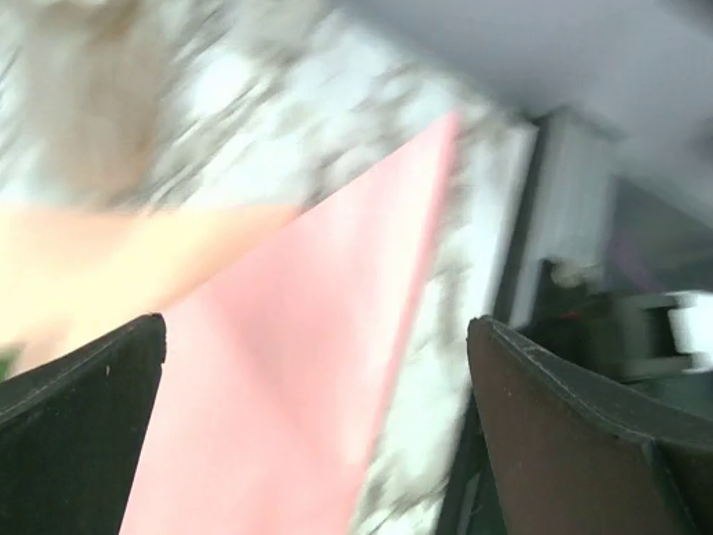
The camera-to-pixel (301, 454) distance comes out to 0.441 m.
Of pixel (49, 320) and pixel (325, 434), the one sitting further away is pixel (325, 434).
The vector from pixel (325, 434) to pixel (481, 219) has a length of 0.275 m.
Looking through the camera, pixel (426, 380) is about 0.502 m away.
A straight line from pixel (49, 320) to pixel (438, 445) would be 0.340 m long.
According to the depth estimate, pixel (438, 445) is 0.492 m from the camera.
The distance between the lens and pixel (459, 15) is 0.584 m.
